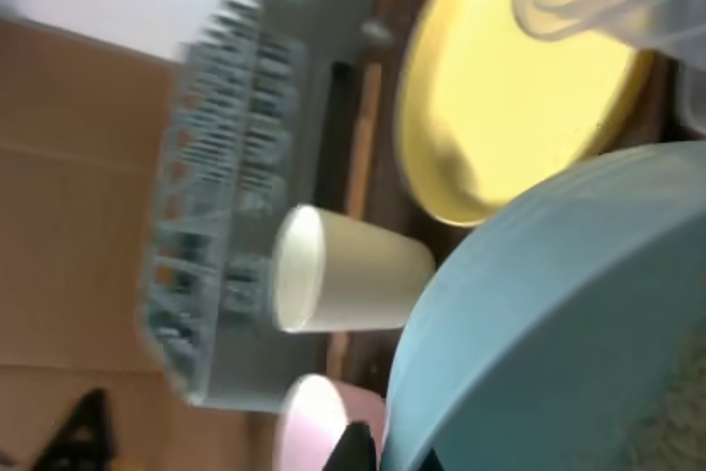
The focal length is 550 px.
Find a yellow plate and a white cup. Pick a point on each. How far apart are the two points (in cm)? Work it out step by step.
Yellow plate: at (514, 107), depth ~ 29.8 cm
White cup: at (353, 271), depth ~ 31.7 cm
Offset in the image plane ~ 12.5 cm
Depth offset = 31.7 - 29.8 = 1.9 cm
Straight-line distance = sqrt(offset in the image plane**2 + depth offset**2) = sqrt(12.5**2 + 1.9**2) = 12.6 cm
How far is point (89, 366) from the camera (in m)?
1.02
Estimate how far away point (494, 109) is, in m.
0.32
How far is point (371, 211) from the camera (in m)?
0.43
